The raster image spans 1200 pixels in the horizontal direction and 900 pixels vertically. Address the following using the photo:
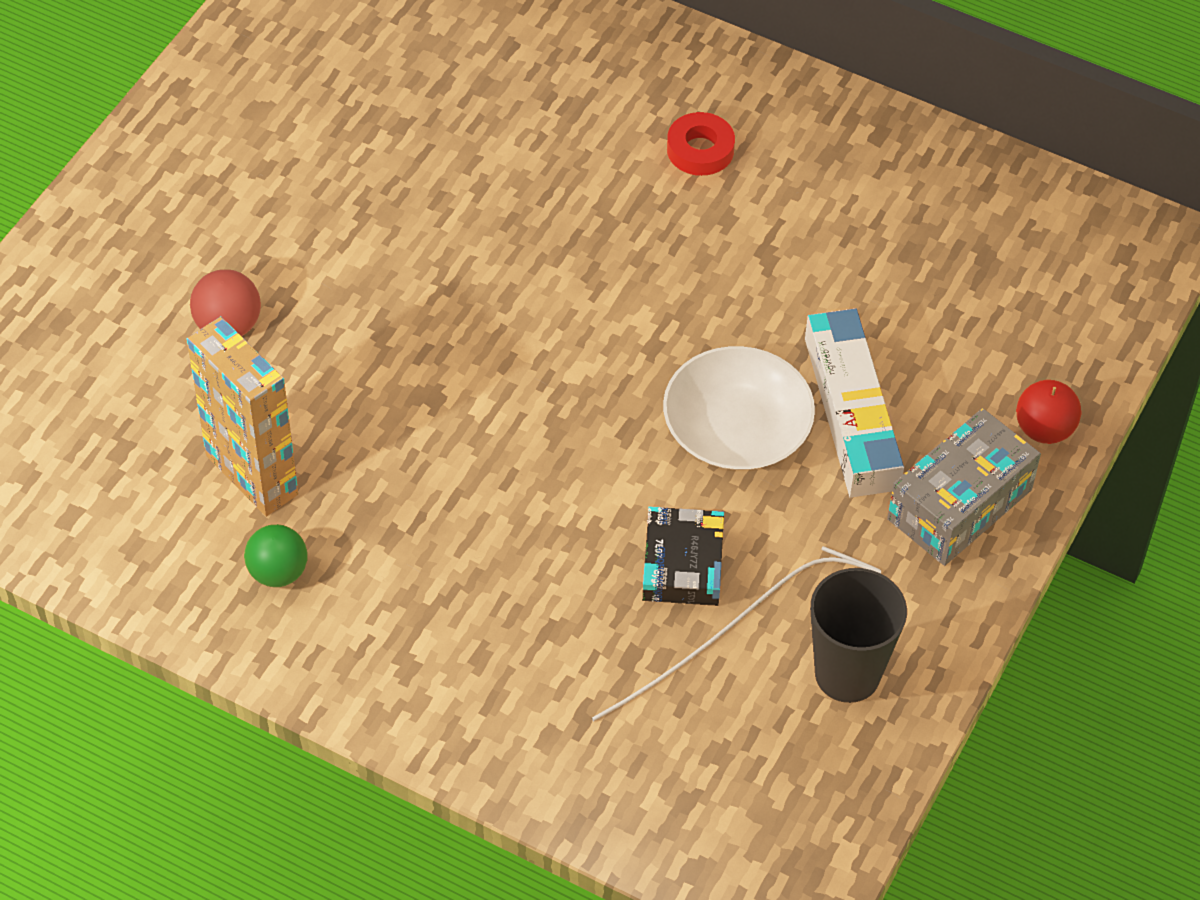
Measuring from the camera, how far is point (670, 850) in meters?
2.475

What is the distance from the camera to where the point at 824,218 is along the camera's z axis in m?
2.878

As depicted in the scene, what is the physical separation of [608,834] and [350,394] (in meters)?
0.523

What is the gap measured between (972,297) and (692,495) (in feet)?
1.195

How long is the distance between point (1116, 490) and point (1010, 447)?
0.687 metres

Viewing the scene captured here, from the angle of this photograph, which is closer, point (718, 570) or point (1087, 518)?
point (718, 570)

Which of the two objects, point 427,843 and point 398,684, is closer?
point 398,684

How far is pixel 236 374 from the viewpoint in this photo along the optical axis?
252.9cm

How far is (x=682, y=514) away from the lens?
2.637m

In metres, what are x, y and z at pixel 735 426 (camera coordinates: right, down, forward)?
(0.127, -0.022, 2.726)

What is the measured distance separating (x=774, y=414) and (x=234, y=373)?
0.526 m

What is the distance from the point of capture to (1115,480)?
328.5cm

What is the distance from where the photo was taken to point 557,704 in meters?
2.555

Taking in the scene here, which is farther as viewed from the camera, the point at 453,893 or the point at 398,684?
the point at 453,893

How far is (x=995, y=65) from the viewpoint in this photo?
2.877 m

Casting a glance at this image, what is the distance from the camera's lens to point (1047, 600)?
340.1cm

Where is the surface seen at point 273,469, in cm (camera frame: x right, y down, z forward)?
(-29.5, 1.8, 261.7)
